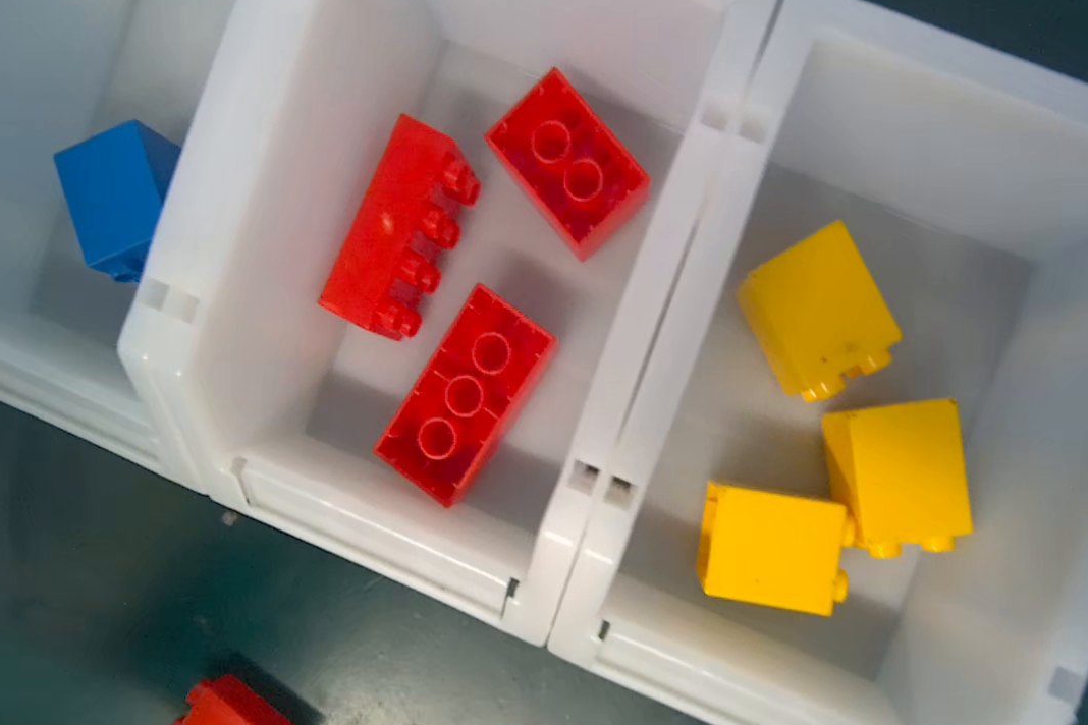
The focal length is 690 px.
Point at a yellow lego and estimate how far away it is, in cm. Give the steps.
Pixel: (813, 305)
Edge pixels: (784, 253), (851, 377)
Span in pixels = sqrt((851 - 784)**2 + (377 - 253)**2) = 141 px
True span ~ 4.1 cm
Distance = focal length * true span / span in pixels = 690 * 4.1 / 141 = 20.1 cm
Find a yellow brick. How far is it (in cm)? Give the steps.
Pixel: (772, 540)
Edge pixels: (701, 538), (839, 560)
Span in pixels = sqrt((839 - 701)**2 + (560 - 538)**2) = 140 px
True span ~ 4.2 cm
Distance = focal length * true span / span in pixels = 690 * 4.2 / 140 = 20.7 cm
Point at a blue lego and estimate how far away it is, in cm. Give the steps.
Pixel: (114, 174)
Edge pixels: (84, 259), (128, 121)
Span in pixels = sqrt((128 - 84)**2 + (259 - 121)**2) = 145 px
True span ~ 4.5 cm
Distance = focal length * true span / span in pixels = 690 * 4.5 / 145 = 21.4 cm
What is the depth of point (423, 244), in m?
0.23
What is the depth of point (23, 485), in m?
0.27
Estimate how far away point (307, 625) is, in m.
0.26
